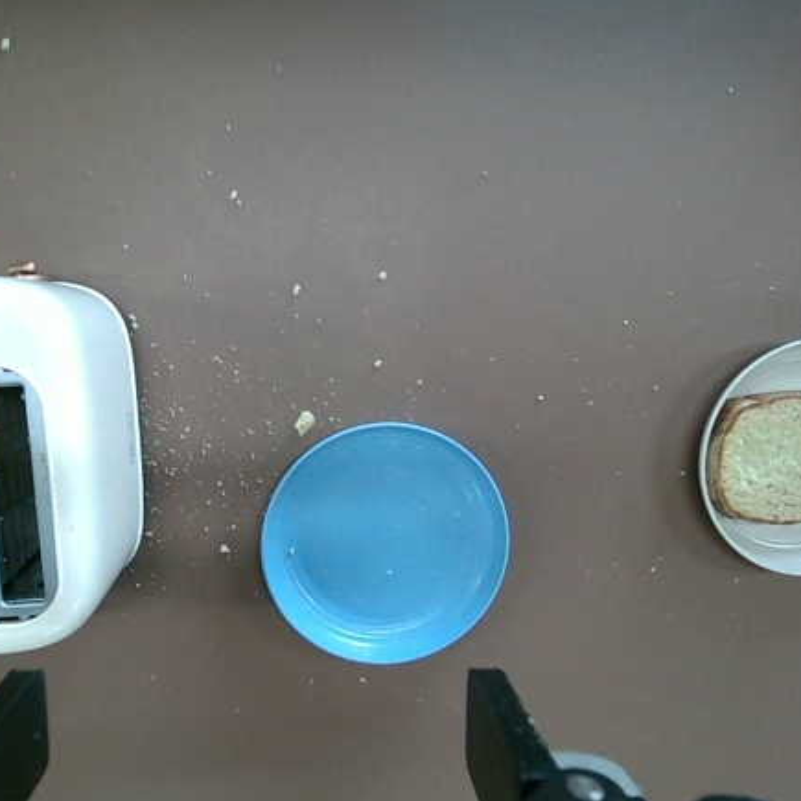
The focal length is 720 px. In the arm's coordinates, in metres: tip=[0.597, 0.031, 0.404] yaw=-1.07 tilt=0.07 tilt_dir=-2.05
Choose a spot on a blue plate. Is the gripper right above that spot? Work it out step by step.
Blue plate: at (383, 542)
Spot straight below the gripper: (270, 417)
Error right in the image ≈ 0.090 m
Error up in the image ≈ -0.105 m
Image right, in the arm's axes = (cos(yaw), sin(yaw)) = (cos(-1.07), sin(-1.07)) = (0.480, -0.877)
Image up, in the arm's axes = (-sin(yaw), cos(yaw)) = (0.877, 0.480)
Move = error right · image right + error up · image up = 0.090 · (0.480, -0.877) + (-0.105) · (0.877, 0.480) = (-0.049, -0.129) m
Target = tip + move = (0.597, 0.031) + (-0.049, -0.129) = (0.548, -0.098) m
Distance to move = √((-0.049)² + (-0.129)²) = 0.138 m
Lined up (within 0.02 m)? 0.138 ≥ 0.02, so no
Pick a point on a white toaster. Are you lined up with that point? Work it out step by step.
White toaster: at (85, 391)
Spot straight below the gripper: (270, 417)
Error right in the image ≈ -0.105 m
Error up in the image ≈ 0.041 m
Image right, in the arm's axes = (cos(yaw), sin(yaw)) = (cos(-1.07), sin(-1.07)) = (0.480, -0.877)
Image up, in the arm's axes = (-sin(yaw), cos(yaw)) = (0.877, 0.480)
Move = error right · image right + error up · image up = -0.105 · (0.480, -0.877) + 0.041 · (0.877, 0.480) = (-0.014, 0.112) m
Target = tip + move = (0.597, 0.031) + (-0.014, 0.112) = (0.583, 0.143) m
Distance to move = √((-0.014)² + 0.112²) = 0.113 m
Lined up (within 0.02 m)? 0.113 ≥ 0.02, so no
